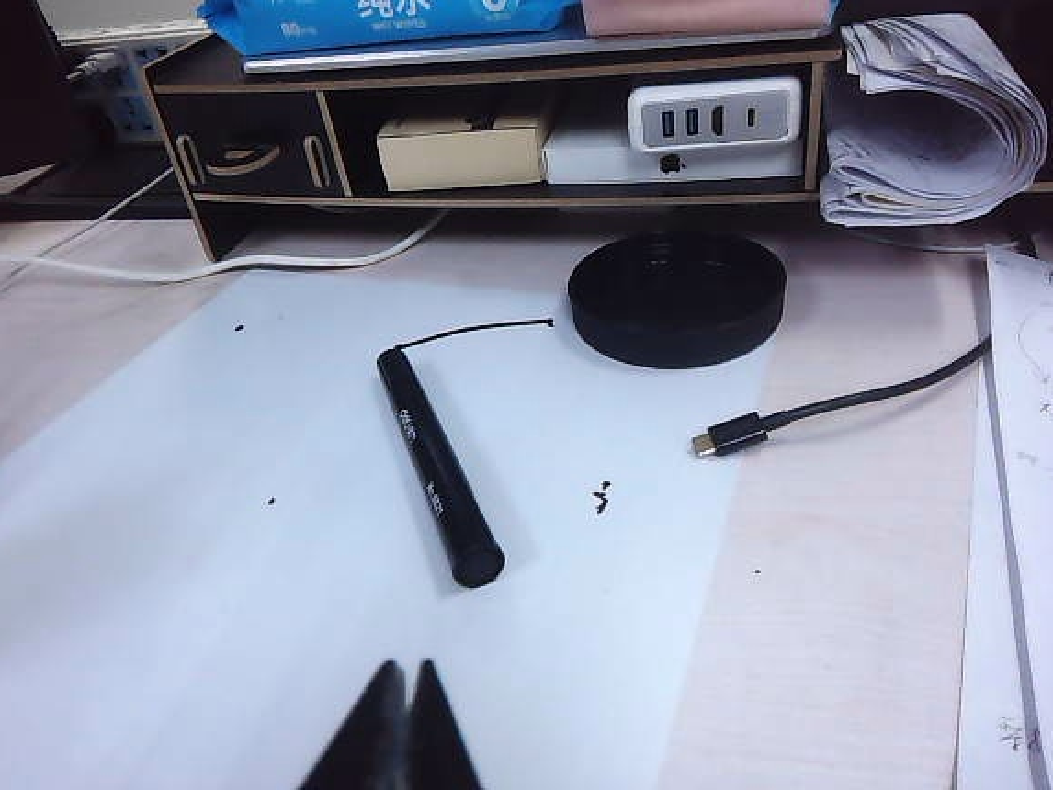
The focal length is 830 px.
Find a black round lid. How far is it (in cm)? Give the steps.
Pixel: (658, 298)
Opposite edges: (570, 299), (781, 299)
Apparent span = 781 − 570 = 211 px
True span ≈ 9.4 cm
Distance from the camera = focal length × true span / apparent span = 830 × 9.4 / 211 = 37.0 cm
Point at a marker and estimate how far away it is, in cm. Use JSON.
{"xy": [475, 555], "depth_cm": 27.6}
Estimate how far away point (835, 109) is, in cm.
38.3
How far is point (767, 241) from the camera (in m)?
0.45
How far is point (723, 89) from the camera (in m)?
0.38
